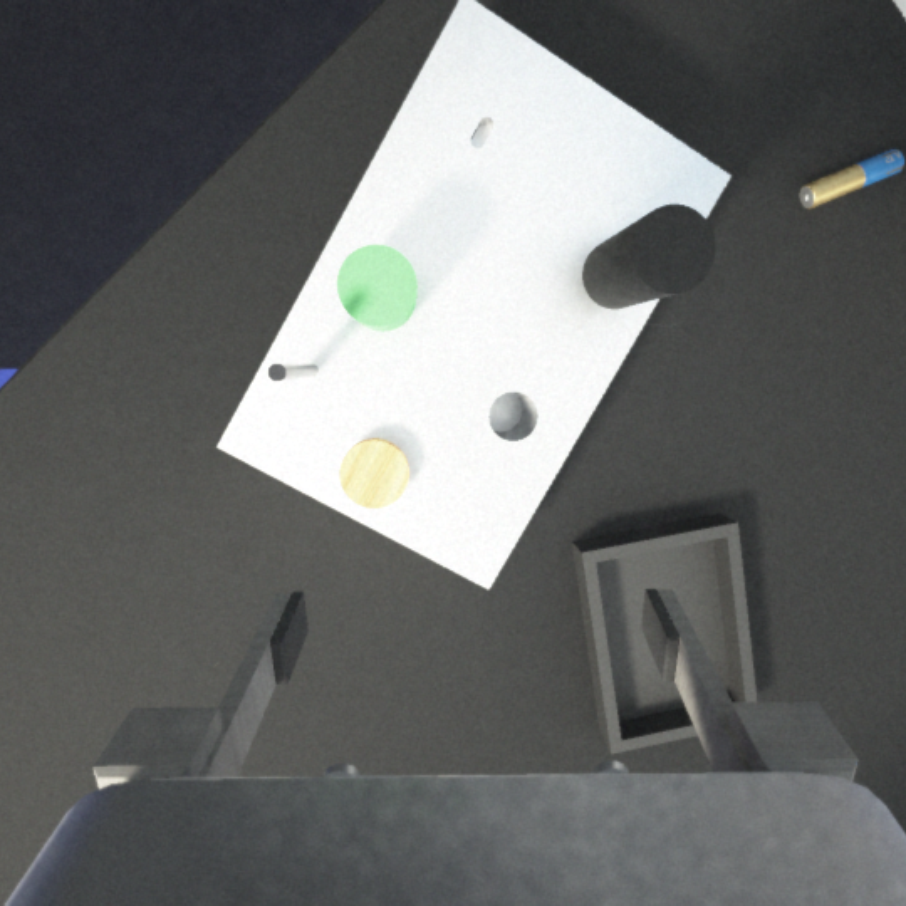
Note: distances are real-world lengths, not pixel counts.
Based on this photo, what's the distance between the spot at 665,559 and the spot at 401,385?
0.154 m
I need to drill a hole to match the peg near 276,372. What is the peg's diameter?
0.005 m
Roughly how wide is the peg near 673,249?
0.026 m
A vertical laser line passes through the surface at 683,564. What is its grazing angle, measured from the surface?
90 degrees
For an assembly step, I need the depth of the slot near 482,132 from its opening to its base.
0.008 m
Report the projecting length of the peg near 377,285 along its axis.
0.036 m
